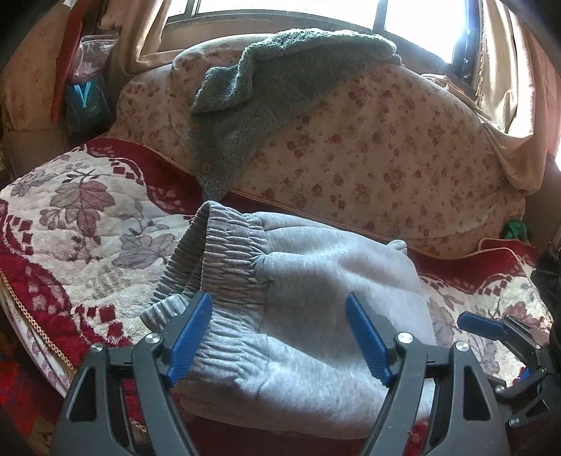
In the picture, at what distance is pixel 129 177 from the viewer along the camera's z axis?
0.402 metres

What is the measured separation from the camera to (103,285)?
24.3cm

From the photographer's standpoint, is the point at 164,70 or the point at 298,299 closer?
the point at 298,299

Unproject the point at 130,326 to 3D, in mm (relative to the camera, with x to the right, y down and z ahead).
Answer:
(-186, 114, 204)

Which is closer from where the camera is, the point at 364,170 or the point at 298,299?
the point at 298,299

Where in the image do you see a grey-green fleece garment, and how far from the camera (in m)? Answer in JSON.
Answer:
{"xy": [252, 102], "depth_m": 0.452}

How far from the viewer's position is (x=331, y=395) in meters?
0.096

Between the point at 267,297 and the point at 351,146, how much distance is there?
0.473 meters

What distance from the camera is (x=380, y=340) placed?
71mm

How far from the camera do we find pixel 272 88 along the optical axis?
0.440 m

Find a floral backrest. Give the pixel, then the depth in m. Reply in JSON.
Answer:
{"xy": [368, 151], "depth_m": 0.482}

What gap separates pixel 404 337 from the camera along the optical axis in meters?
0.068

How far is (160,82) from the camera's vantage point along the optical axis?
0.489m

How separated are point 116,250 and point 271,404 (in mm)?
369

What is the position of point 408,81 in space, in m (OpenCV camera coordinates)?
(0.379, -0.450, 0.418)

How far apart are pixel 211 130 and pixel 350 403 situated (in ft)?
1.862

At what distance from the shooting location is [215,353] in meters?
0.100

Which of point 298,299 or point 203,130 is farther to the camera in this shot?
point 203,130

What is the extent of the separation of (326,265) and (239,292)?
0.063 m
